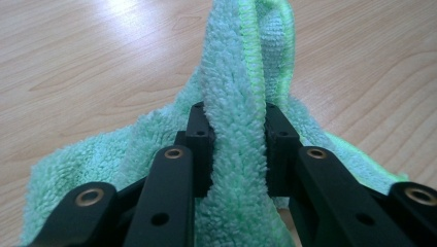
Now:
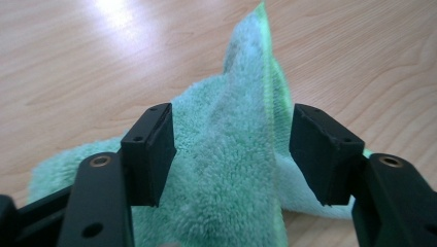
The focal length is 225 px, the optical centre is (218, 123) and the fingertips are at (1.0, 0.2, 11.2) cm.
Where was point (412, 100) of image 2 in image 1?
[435, 88]
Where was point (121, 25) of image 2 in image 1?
[125, 9]
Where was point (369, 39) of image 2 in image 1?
[388, 24]
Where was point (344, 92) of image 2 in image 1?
[361, 79]
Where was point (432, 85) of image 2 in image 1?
out of view
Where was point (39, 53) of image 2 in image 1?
[42, 37]
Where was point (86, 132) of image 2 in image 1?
[90, 118]
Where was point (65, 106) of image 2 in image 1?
[69, 92]
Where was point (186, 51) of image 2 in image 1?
[193, 36]
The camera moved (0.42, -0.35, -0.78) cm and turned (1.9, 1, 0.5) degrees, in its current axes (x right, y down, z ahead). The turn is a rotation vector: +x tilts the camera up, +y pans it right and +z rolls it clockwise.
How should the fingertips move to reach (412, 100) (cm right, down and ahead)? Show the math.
Same point in image 1: (435, 88)
Lens distortion: small
Corrected for the turn = (435, 88) rotated by (-1.9, -1, -0.5) degrees = (426, 94)
Parallax in x = 426 − 412 = 14 px
Pixels from centre = 426 − 218 = 208 px
Depth = (focal length × move right − pixels from centre × move ahead) / parallax = (225 × 0.42 − 208 × (-0.78)) / 14 = (94.5 − (-162.24)) / 14 = 256.74 / 14 = 18.3 cm
Right of the camera ≈ 16.0 cm
Down from the camera ≈ -1.9 cm
Offset = (right, down, depth) − fingertips = (16.0, -1.9, 18.3) − (1.0, 0.2, 11.2) = (15.0, -2.1, 7.1) cm
Would closing now pinch that exact spot? no
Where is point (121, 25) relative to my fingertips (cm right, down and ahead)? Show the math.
Same point in image 1: (125, 9)
Lens distortion: small
Corrected for the turn = (125, 9) rotated by (-1.9, -1, -0.5) degrees = (121, 18)
Parallax in y = 18 − 25 = -7 px, too small to triangulate
Depth by eye ≈ 23.5 cm
Right of the camera ≈ -10.3 cm
Down from the camera ≈ -10.4 cm
Offset = (right, down, depth) − fingertips = (-10.3, -10.4, 23.5) − (1.0, 0.2, 11.2) = (-11.3, -10.6, 12.3) cm
Would closing now pinch that exact spot? no
